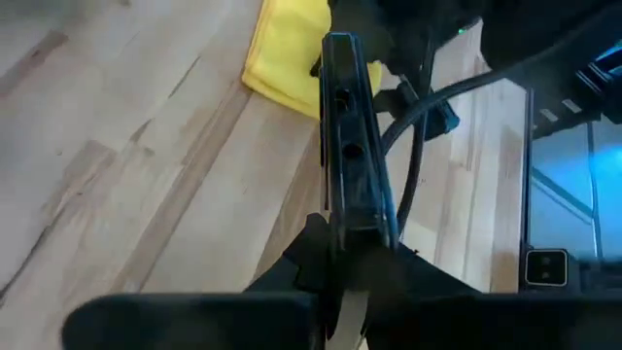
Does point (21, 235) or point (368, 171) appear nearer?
point (368, 171)

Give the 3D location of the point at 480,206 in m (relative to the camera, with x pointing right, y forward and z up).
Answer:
(0.222, 0.415, -0.037)

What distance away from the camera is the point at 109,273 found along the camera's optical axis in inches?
8.66

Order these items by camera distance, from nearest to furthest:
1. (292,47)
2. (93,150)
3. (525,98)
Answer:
(93,150) < (292,47) < (525,98)

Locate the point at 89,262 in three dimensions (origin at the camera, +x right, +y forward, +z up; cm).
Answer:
(-15.6, 21.7, -5.9)

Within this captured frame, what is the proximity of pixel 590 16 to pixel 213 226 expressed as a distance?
0.283 meters

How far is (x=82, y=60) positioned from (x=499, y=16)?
1.002 feet

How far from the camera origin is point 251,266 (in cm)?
26.3

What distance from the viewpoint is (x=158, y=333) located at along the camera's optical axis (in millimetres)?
36

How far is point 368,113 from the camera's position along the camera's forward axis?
3.52 inches

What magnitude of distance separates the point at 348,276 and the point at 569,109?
83.3cm

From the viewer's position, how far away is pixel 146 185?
0.810ft

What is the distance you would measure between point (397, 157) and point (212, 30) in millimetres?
244

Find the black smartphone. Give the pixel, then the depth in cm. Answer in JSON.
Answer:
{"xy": [351, 146], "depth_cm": 8.2}

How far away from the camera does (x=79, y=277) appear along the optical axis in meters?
0.212

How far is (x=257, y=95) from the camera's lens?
0.316 metres

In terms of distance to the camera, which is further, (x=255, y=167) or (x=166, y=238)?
(x=255, y=167)

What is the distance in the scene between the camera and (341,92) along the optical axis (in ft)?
0.308
